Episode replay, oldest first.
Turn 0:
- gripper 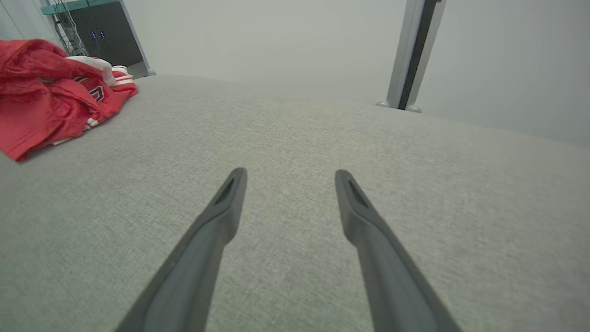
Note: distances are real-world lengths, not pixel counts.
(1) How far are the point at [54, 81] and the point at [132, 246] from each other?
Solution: The distance is about 278 mm.
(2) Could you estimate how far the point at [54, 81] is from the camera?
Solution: Somewhere near 275 mm.
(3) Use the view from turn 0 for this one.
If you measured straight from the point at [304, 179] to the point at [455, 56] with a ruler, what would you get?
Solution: Roughly 512 mm.
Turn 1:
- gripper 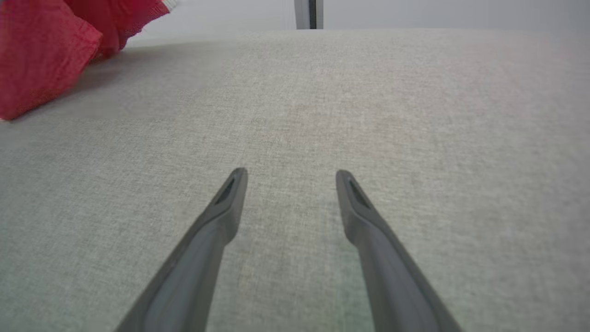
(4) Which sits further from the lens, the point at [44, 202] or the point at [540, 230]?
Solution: The point at [44, 202] sits farther back.
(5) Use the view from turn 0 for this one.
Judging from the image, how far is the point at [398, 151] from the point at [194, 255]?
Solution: My estimate is 221 mm.
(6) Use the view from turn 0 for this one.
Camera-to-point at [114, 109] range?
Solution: Its depth is about 336 mm.
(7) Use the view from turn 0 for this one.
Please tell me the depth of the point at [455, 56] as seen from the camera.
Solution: The camera is 485 mm from the point at [455, 56].
